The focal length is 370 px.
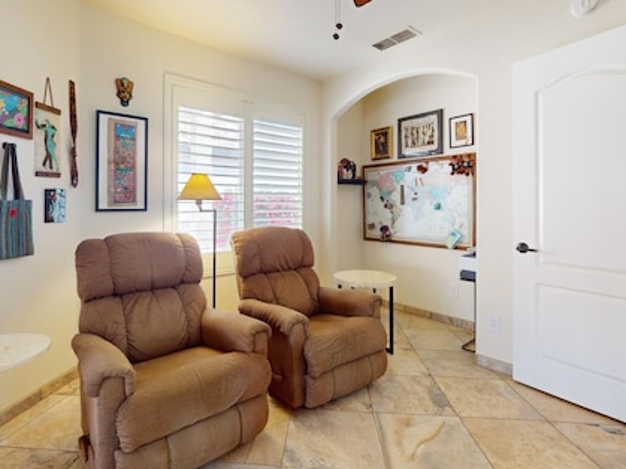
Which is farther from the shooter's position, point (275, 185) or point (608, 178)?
point (275, 185)

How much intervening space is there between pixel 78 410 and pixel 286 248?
66.0 inches

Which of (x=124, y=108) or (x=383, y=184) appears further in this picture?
(x=383, y=184)

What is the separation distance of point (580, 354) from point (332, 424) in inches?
61.4

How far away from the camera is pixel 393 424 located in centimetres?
210

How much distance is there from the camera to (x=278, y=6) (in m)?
2.71

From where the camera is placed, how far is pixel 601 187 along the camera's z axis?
2.24 meters

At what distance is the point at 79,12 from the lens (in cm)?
260

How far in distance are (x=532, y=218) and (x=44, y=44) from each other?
10.9 feet

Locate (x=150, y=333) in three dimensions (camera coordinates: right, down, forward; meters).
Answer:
(-0.88, 0.54, 1.94)

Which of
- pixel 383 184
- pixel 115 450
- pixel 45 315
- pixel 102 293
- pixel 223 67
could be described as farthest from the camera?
pixel 383 184

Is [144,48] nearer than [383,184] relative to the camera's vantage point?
Yes

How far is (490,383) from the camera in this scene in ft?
8.67

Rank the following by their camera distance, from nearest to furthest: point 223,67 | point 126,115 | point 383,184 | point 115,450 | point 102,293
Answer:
point 115,450, point 102,293, point 126,115, point 223,67, point 383,184

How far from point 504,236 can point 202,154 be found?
2.55 m

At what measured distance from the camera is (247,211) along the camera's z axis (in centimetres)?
362

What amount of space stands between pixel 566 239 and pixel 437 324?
1875 millimetres

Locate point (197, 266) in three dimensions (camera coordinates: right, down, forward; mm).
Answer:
(-721, 203, 2272)

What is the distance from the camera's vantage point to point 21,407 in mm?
2084

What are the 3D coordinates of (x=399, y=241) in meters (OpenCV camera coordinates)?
(1.00, 0.09, 4.42)

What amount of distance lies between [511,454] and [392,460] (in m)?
0.60

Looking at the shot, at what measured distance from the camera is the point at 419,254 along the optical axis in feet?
14.0

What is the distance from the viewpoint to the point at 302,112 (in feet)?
13.5
